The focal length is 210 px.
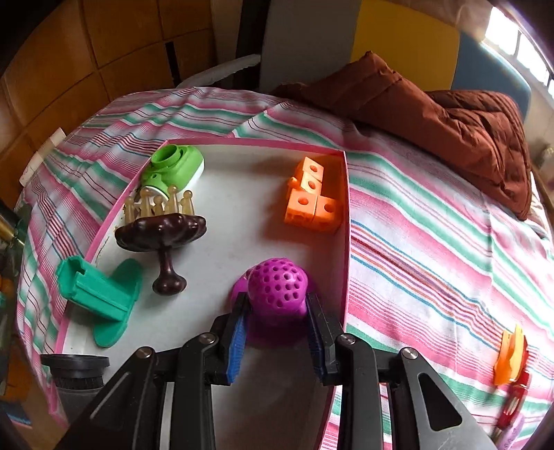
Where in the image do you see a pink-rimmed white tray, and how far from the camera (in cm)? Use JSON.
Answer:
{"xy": [346, 222], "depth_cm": 13.3}

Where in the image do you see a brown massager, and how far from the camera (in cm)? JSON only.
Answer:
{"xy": [163, 232], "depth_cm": 10.5}

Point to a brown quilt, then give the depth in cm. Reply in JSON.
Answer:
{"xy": [433, 104], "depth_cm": 17.6}

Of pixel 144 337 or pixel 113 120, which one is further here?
pixel 113 120

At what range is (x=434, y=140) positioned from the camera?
0.646ft

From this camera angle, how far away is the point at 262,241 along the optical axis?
6.15 inches

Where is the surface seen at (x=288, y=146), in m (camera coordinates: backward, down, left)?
(-0.178, -0.086, -0.012)

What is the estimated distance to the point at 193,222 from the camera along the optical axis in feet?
0.382

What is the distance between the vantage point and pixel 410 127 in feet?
0.669

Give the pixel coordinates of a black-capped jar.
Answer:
[78, 377]

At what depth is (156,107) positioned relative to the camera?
0.319 meters

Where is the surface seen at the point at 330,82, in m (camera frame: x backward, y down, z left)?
(-0.217, -0.212, -0.073)

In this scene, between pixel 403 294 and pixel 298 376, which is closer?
pixel 298 376

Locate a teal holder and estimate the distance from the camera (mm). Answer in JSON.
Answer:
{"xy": [100, 294], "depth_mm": 96}

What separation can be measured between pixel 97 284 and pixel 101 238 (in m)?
0.061

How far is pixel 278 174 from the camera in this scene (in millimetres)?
191

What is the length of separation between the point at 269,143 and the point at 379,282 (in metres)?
0.150

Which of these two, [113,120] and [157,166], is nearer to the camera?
[157,166]

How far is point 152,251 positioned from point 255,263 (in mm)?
86

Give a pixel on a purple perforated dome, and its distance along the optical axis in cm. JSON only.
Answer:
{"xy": [277, 289], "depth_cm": 9.3}

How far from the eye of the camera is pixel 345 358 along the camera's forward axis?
0.230ft

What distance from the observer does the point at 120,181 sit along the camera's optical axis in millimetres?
212

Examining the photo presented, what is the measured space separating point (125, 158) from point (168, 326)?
0.266 meters
